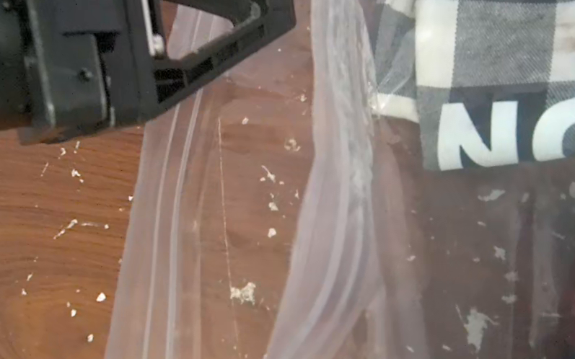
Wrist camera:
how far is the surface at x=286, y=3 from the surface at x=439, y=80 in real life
6.4 cm
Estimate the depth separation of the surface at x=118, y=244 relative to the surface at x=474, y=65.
10.4 cm
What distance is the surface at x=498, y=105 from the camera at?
18.6 cm
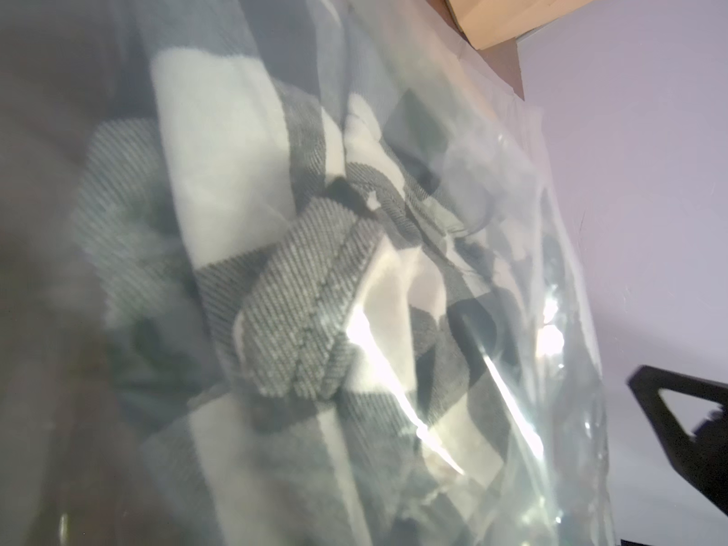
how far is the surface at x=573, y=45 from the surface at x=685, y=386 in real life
57.5 cm
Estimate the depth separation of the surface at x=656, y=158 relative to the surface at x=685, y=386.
30.3 cm
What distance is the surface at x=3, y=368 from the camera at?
6.8 cm
